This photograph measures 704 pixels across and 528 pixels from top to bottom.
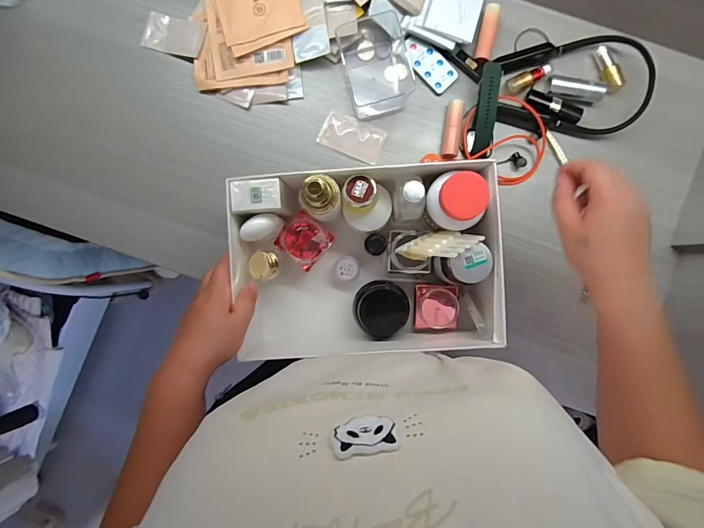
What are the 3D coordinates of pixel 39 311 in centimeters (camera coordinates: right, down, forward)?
(-74.3, 11.3, 93.8)

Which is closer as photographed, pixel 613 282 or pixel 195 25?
pixel 613 282

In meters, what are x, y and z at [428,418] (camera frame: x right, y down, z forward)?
(0.050, 0.101, 0.259)

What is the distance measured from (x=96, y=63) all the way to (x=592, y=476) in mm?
709

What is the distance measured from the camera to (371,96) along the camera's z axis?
1.763 ft

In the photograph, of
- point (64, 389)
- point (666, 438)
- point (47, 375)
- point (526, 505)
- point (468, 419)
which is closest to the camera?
point (526, 505)

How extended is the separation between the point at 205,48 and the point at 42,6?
24.4 cm

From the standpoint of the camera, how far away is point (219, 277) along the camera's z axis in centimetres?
42.9

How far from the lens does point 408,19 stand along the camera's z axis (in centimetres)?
52.1

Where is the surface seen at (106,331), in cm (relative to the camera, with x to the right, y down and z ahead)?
(-80.8, 22.2, 129.8)

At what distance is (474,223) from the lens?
442 millimetres

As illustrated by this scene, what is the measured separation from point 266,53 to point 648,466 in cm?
60.0

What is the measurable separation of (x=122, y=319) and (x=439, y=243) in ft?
4.086

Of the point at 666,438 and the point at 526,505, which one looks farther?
the point at 666,438

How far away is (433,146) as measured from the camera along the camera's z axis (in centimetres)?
53.9

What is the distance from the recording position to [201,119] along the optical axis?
1.801 feet

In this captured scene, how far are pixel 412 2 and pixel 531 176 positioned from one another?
0.904ft

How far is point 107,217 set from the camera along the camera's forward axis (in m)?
0.552

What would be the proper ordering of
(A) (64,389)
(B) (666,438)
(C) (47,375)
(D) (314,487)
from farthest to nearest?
(A) (64,389), (C) (47,375), (B) (666,438), (D) (314,487)

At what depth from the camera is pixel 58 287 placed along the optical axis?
40.10 inches

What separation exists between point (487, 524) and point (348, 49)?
541 millimetres

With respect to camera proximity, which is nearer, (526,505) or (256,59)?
(526,505)

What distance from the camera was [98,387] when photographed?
1.382 metres
